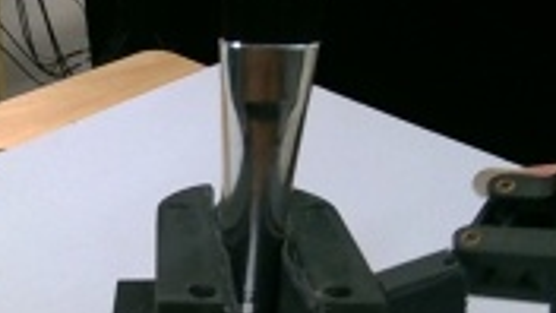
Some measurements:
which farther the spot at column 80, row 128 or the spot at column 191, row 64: spot at column 191, row 64
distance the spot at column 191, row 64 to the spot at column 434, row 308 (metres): 0.497
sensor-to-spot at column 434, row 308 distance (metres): 0.193
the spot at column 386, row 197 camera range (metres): 0.462
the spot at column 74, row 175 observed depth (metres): 0.434
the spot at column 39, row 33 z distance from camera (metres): 1.862
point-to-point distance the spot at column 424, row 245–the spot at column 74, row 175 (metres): 0.222
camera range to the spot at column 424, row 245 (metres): 0.421
